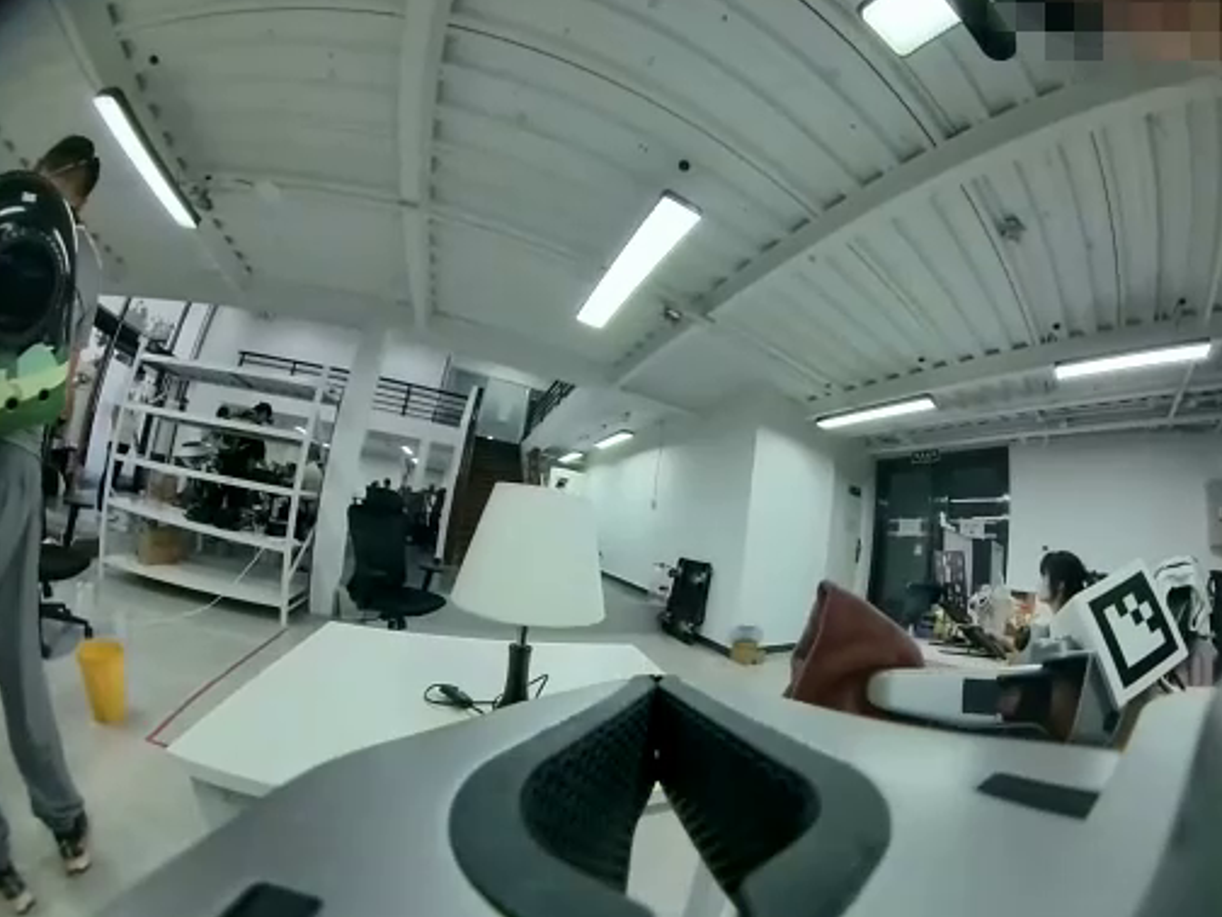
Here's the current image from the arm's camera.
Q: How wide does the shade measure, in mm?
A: 167 mm
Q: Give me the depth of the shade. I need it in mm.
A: 437 mm
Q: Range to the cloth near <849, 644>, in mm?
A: 202 mm
